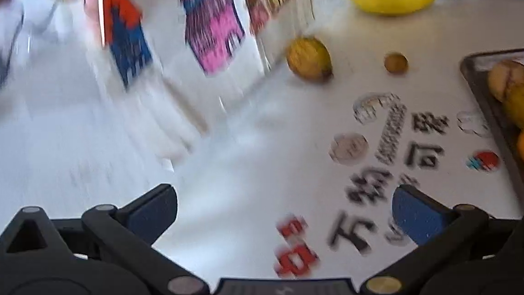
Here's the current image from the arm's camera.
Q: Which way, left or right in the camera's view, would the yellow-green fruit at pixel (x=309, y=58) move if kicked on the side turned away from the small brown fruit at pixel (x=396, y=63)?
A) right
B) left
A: A
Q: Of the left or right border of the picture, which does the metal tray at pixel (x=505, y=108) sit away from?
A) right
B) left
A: B
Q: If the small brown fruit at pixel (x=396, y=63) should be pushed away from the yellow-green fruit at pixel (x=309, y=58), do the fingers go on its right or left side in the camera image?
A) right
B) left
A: B
